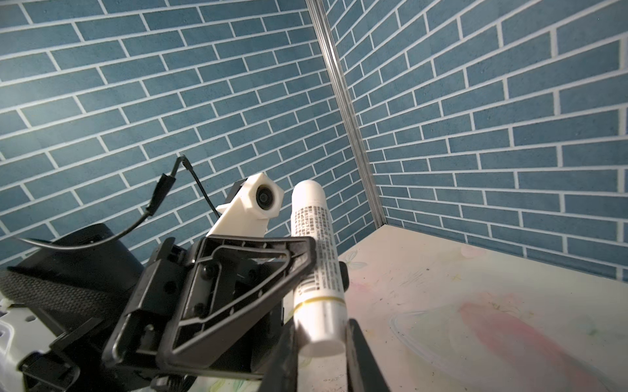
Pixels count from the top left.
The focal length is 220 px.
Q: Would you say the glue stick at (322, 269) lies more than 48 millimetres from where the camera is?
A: Yes
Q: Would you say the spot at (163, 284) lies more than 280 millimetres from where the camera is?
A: No
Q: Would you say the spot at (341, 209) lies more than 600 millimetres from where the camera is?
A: Yes
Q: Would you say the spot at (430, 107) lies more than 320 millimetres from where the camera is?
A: Yes
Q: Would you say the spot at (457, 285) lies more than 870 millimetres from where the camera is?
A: No
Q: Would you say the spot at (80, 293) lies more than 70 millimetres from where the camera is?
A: Yes
